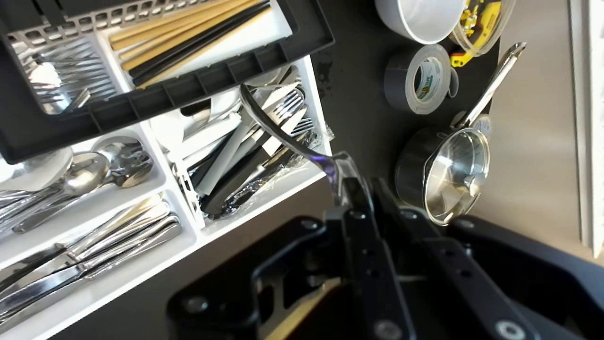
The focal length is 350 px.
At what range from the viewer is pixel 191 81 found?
0.26 metres

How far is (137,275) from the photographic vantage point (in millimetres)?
418

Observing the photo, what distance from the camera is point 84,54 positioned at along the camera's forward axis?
35.1 centimetres

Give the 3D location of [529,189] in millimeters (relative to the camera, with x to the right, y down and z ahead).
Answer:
(764, 62, 1173)

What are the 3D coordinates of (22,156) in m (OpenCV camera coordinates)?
(-0.176, -0.009, 0.216)

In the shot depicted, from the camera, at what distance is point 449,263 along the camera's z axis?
0.09 metres

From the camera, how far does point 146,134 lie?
38.0cm

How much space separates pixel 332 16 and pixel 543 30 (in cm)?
55.8

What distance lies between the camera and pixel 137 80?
38.8 centimetres

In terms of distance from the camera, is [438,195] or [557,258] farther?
[438,195]

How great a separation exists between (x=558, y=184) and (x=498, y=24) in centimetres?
66.5

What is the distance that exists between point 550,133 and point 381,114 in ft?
2.09

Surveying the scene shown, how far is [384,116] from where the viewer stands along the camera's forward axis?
0.64m

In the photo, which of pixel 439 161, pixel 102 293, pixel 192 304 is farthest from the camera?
pixel 439 161

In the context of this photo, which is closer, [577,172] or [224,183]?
[224,183]

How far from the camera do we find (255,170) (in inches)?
19.12

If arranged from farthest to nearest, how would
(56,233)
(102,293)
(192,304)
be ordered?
(102,293)
(56,233)
(192,304)

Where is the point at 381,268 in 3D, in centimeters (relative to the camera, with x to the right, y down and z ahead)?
(2.0, 2.6, 9.1)

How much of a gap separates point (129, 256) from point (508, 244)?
43.7 cm

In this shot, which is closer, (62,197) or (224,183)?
(62,197)

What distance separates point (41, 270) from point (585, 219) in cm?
139.5

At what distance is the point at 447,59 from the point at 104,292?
2.067 ft

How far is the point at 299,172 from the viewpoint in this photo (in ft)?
1.74
